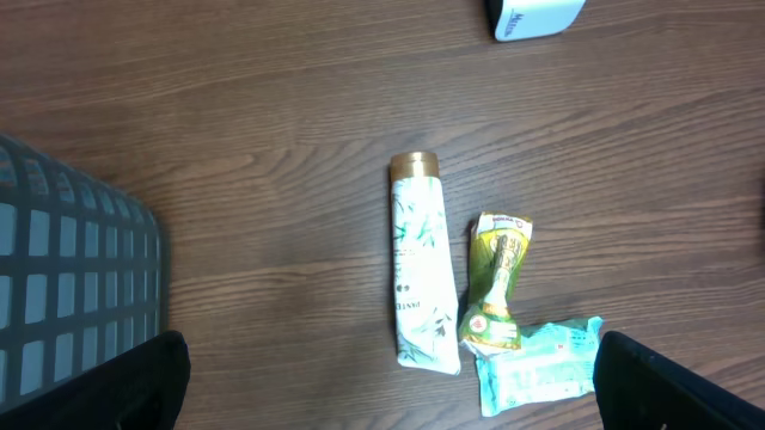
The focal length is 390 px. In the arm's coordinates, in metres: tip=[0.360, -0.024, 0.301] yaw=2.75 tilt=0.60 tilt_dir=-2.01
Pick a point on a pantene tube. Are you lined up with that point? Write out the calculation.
Pantene tube: pixel (423, 276)
Going straight down, the gripper lands at: (372, 291)
Error right in the picture: about 0.046 m
Error up in the picture: about 0.016 m
Picture right, in the arm's axes = (cos(yaw), sin(yaw)) = (cos(2.75), sin(2.75)) = (-0.924, 0.382)
Picture up, in the arm's axes = (-sin(yaw), cos(yaw)) = (-0.382, -0.924)
Move = error right * picture right + error up * picture up = 0.046 * (-0.924, 0.382) + 0.016 * (-0.382, -0.924) = (-0.049, 0.003) m
Target = tip + move = (0.360, -0.024) + (-0.049, 0.003) = (0.311, -0.021) m
Distance to move = sqrt((-0.049)^2 + 0.003^2) = 0.049 m
Lined up (within 0.02 m)? 0.049 >= 0.02, so no
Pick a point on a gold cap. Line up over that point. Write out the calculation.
Gold cap: pixel (412, 165)
Going straight down, the gripper lands at: (372, 291)
Error right in the picture: about 0.037 m
Error up in the picture: about 0.122 m
Picture right, in the arm's axes = (cos(yaw), sin(yaw)) = (cos(2.75), sin(2.75)) = (-0.924, 0.382)
Picture up, in the arm's axes = (-sin(yaw), cos(yaw)) = (-0.382, -0.924)
Move = error right * picture right + error up * picture up = 0.037 * (-0.924, 0.382) + 0.122 * (-0.382, -0.924) = (-0.081, -0.099) m
Target = tip + move = (0.360, -0.024) + (-0.081, -0.099) = (0.279, -0.123) m
Distance to move = sqrt((-0.081)^2 + (-0.099)^2) = 0.128 m
Already lined up (within 0.02 m)? 0.128 >= 0.02, so no
